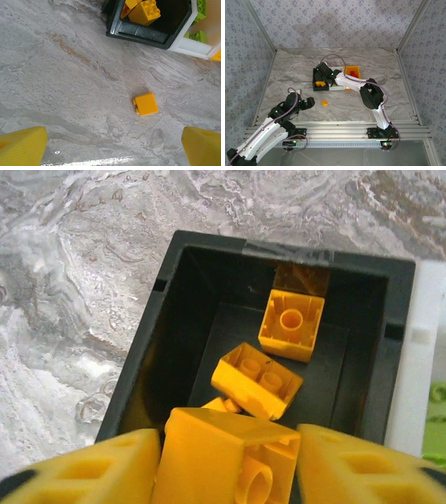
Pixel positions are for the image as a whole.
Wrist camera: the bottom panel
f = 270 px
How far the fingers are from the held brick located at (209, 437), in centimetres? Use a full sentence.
Right now, the held brick located at (209, 437) is 2.2 cm from the gripper tips.
